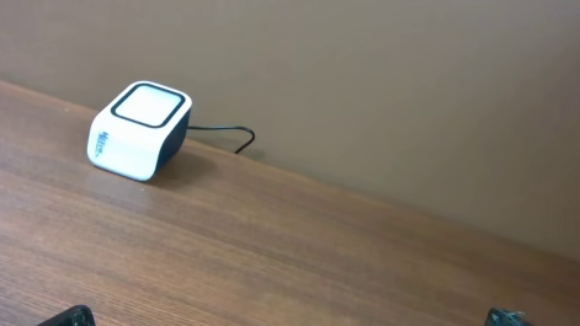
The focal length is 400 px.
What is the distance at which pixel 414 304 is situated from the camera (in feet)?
1.372

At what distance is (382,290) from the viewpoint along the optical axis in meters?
0.423

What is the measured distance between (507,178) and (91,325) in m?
0.646

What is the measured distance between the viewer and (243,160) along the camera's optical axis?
2.048ft

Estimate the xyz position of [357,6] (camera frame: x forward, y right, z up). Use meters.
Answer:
(0.554, 0.093, 0.213)

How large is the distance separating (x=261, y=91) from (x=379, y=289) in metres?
0.341

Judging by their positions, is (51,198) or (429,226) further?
(429,226)

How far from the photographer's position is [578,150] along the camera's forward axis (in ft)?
1.917

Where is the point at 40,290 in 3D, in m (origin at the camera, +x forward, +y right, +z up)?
(0.304, -0.194, -0.100)

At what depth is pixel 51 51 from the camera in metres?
0.637

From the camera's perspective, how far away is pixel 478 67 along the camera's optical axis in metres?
0.561

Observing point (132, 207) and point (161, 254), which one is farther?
point (132, 207)

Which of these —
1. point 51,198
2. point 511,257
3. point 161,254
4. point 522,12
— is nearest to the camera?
point 161,254

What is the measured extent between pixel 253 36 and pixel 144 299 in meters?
0.402

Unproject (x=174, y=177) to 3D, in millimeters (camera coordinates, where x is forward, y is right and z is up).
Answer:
(519, -150, -20)

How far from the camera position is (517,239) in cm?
64.5

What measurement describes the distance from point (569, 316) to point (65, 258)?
0.567m

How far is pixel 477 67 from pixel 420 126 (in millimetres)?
110

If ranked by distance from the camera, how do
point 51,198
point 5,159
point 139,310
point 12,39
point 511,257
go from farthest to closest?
point 12,39 > point 511,257 > point 5,159 > point 51,198 > point 139,310

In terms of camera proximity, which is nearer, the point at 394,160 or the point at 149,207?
the point at 149,207

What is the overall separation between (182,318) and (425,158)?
0.442 m

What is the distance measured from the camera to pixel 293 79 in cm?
60.2

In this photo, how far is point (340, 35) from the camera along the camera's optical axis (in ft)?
1.873
